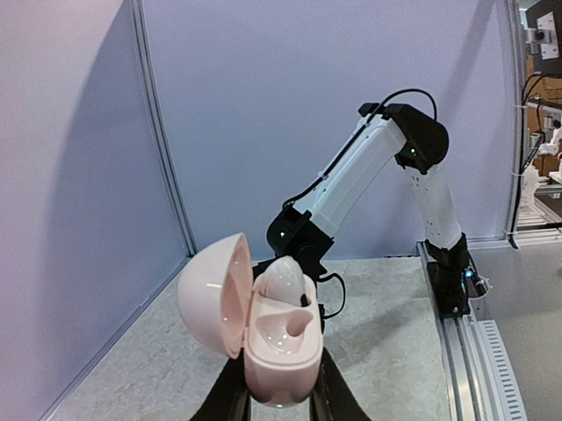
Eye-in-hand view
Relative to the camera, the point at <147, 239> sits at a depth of 81.5 centimetres.
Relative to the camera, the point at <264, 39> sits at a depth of 69.5 centimetres.
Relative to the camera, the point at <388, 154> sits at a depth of 38.5 centimetres.
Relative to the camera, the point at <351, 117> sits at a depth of 71.7 centimetres.
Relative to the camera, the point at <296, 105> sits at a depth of 74.3 centimetres.
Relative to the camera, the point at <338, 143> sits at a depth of 75.3 centimetres.
